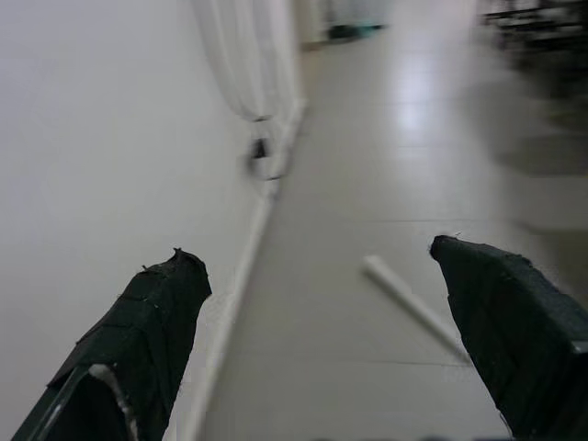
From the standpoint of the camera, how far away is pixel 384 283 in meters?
1.000

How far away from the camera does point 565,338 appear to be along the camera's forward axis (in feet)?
0.204

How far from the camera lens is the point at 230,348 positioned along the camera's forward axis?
2.954 feet

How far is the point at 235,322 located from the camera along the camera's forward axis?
95.2cm

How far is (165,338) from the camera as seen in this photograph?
0.077 m

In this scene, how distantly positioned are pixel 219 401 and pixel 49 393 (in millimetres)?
847

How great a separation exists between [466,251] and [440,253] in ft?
0.046

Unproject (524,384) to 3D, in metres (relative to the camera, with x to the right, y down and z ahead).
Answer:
(0.042, 0.031, 0.070)

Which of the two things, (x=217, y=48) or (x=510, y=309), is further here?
(x=217, y=48)

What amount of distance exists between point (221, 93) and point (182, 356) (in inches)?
35.01

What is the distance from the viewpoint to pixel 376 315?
931mm

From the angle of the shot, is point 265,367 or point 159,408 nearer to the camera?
point 159,408

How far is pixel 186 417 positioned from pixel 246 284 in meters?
0.377

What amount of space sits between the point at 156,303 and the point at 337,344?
0.863 meters

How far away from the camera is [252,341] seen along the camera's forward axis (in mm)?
909

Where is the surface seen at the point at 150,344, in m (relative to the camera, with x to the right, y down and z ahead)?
(-0.028, 0.024, 0.071)

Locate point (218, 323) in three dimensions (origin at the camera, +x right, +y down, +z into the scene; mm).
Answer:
(-182, 245, 873)

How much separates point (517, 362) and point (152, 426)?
72mm

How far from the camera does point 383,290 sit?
0.982 m

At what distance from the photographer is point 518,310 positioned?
0.072 m

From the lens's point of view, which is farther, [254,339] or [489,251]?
[254,339]
